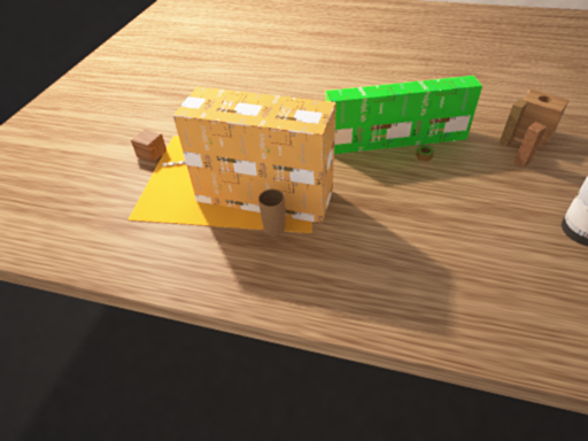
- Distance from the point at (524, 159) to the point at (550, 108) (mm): 95
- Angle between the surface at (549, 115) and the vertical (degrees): 1
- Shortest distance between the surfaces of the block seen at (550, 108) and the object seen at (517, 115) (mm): 11
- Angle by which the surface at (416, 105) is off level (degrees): 90
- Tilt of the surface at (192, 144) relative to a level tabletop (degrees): 90
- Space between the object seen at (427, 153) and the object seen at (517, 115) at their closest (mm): 130
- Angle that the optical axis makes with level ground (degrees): 46
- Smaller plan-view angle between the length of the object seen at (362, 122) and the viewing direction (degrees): 85
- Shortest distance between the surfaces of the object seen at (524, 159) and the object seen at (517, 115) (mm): 34
